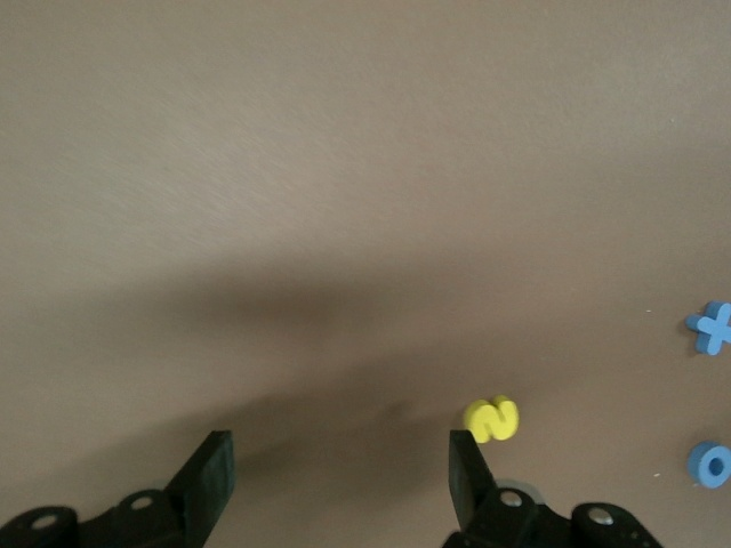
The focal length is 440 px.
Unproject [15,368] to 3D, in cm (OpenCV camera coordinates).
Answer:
(-13.6, 3.4, 16.8)

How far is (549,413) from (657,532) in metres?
0.109

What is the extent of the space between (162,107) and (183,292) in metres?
0.074

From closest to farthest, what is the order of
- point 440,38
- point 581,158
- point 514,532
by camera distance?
point 514,532
point 440,38
point 581,158

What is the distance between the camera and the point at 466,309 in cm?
21.2

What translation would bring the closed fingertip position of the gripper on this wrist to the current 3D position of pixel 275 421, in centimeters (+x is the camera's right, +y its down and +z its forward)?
(-3.1, 0.1, 3.0)

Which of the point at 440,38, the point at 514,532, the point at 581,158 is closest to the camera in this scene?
the point at 514,532

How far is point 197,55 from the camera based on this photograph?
6.86 inches

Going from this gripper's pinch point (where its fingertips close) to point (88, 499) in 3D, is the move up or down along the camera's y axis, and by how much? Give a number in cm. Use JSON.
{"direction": "down", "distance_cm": 2.7}

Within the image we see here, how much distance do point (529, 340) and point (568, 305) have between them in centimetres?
2.8

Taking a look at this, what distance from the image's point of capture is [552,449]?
0.758 feet

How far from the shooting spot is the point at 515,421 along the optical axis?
21.6cm

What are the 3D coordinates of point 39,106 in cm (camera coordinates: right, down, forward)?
(-12.2, -6.4, 16.3)

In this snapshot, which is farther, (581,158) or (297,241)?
(581,158)

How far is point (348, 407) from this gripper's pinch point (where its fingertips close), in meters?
0.038

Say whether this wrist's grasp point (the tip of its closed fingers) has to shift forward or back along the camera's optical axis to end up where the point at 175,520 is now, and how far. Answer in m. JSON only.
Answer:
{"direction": "back", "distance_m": 0.062}

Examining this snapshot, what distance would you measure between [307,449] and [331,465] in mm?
14

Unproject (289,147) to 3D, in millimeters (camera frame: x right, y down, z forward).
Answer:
(-33, -55, 186)

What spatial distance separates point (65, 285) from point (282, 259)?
0.084m

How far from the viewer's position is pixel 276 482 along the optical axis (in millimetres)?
197

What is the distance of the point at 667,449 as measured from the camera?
0.251m

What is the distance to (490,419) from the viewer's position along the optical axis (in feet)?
0.699

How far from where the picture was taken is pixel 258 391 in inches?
7.54

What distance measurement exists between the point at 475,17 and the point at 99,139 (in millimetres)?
169

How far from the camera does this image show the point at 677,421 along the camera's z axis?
0.251 meters

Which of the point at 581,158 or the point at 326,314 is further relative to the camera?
the point at 581,158
